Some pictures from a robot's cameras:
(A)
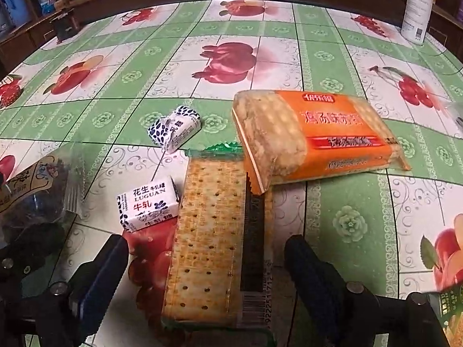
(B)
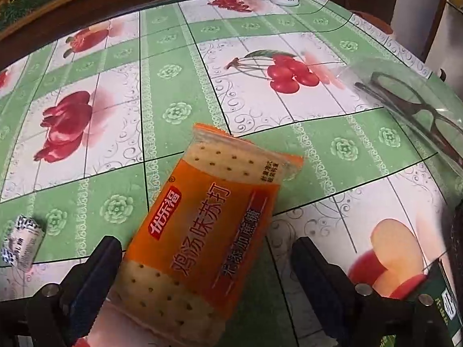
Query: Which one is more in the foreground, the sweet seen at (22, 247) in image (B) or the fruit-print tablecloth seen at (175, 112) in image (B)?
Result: Closer: the sweet
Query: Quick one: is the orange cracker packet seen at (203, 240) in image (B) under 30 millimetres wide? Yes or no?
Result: No
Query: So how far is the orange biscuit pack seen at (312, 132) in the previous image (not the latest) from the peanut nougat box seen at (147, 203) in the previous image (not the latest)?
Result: Roughly 94 millimetres in a straight line.
